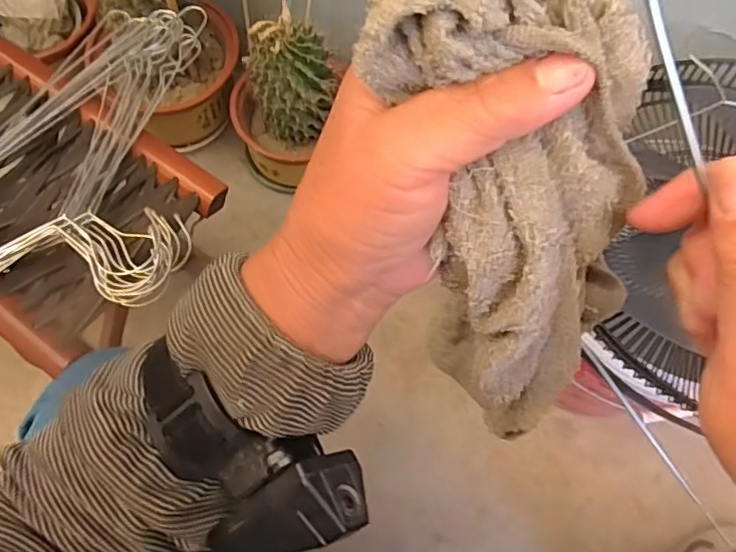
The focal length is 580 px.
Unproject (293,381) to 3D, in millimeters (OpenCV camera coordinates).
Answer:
(-28, 38, 212)

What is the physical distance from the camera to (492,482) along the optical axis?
758 millimetres

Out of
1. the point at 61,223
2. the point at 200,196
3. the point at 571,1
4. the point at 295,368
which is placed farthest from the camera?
the point at 200,196

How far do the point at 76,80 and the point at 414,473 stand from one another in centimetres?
60.0

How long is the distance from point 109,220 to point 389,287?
361 mm

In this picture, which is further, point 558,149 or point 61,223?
point 61,223

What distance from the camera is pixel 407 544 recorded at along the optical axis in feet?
2.382

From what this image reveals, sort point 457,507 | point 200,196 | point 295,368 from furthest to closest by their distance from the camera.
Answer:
1. point 457,507
2. point 200,196
3. point 295,368

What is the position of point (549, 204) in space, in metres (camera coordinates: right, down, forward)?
(0.057, -0.024, 0.192)

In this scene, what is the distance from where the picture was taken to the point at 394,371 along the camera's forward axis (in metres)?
0.776

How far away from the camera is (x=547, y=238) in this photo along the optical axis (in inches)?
7.60

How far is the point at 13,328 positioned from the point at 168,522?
0.304 meters

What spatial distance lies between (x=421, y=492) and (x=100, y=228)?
0.506 metres

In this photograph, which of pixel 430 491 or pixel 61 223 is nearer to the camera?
pixel 61 223

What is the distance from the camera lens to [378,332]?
0.775 m

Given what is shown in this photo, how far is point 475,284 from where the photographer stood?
0.683 ft

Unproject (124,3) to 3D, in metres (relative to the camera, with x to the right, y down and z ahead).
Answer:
(-0.312, -0.349, 0.678)

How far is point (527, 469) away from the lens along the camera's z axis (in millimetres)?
764

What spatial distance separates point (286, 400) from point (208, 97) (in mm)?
697

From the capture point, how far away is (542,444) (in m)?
0.774

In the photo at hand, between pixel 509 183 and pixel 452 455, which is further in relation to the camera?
pixel 452 455

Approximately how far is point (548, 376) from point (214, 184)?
1.167 ft

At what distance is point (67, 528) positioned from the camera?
222 mm
